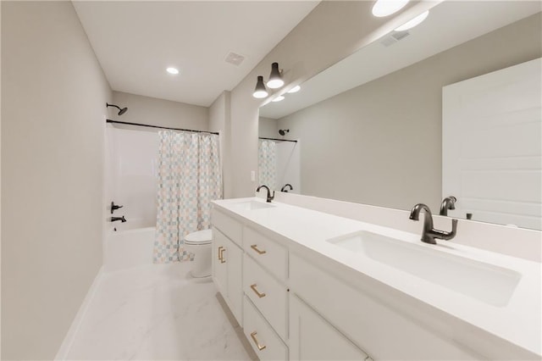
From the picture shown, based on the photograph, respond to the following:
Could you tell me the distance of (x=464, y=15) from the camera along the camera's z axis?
2.73 feet

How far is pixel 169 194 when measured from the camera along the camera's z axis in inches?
105

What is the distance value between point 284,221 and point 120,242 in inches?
90.2

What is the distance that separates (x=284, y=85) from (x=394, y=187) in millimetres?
1222

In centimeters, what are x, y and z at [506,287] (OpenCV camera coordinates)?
(70, 32, 61)

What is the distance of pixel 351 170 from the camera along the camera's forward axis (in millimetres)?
1318

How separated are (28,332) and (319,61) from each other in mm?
2140

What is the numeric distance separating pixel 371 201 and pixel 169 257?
8.19ft

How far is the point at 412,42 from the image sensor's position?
100 cm

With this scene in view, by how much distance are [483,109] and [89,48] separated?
2789 millimetres

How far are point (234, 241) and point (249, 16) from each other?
1647 mm

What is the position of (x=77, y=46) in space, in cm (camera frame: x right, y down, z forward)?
(-145, -101, 155)

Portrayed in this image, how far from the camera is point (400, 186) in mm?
1062

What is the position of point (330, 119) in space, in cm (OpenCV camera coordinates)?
(42, -43, 144)

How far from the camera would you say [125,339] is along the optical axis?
54.9 inches

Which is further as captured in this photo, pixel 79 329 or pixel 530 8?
pixel 79 329

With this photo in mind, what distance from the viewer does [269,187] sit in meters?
2.09

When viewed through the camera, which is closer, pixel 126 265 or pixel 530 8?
pixel 530 8

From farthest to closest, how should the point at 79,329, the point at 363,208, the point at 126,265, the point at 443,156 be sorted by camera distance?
the point at 126,265, the point at 79,329, the point at 363,208, the point at 443,156

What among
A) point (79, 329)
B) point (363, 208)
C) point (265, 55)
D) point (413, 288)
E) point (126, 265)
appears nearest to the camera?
point (413, 288)

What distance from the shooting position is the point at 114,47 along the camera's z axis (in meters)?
1.91

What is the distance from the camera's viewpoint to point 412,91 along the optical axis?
3.31 feet

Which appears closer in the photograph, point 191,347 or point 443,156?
point 443,156
